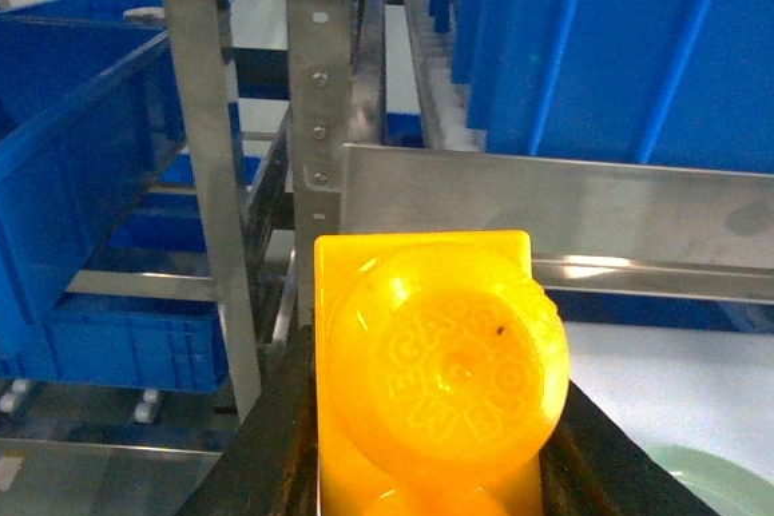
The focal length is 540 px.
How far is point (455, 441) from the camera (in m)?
0.065
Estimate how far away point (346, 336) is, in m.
0.068
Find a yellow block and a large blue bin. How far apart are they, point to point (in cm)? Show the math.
Yellow block: pixel (447, 336), depth ≈ 6.6 cm
Large blue bin: pixel (27, 161), depth ≈ 43.0 cm
Offset in the image plane ≈ 28.3 cm
Depth offset = 43.0 − 6.6 = 36.4 cm
Straight-line distance = √(offset in the image plane² + depth offset²) = √(28.3² + 36.4²) = 46.1 cm
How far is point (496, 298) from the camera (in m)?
0.066
